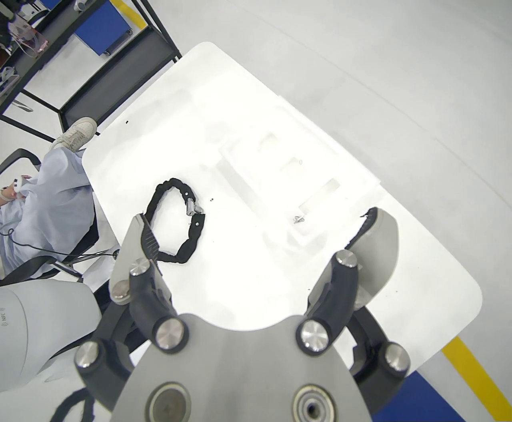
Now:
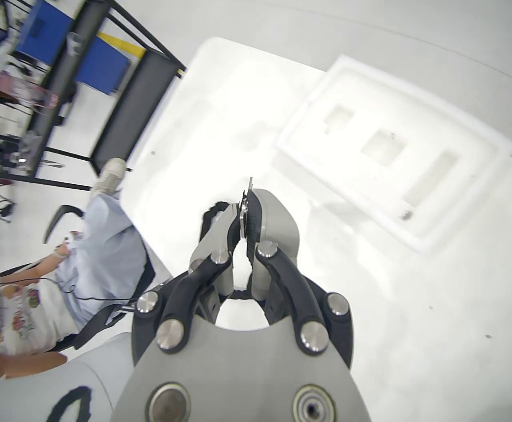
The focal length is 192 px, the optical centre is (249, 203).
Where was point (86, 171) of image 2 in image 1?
[54, 122]
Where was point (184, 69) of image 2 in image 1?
[179, 58]
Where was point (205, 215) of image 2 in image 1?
[159, 186]
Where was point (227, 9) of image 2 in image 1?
[237, 15]
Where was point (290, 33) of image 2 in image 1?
[284, 57]
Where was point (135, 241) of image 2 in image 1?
[86, 201]
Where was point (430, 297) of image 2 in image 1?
[305, 283]
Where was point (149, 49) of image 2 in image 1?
[152, 26]
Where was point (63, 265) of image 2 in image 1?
[5, 208]
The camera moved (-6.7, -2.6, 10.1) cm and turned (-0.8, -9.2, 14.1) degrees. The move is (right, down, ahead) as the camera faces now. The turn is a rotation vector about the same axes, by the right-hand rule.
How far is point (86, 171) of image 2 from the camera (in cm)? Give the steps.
Match in image 1: (54, 122)
Lens distortion: too large to triangulate
Estimated depth ≈ 198.0 cm
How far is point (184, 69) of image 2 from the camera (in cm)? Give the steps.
Match in image 1: (179, 58)
Lens distortion: too large to triangulate
Estimated depth ≈ 90.4 cm
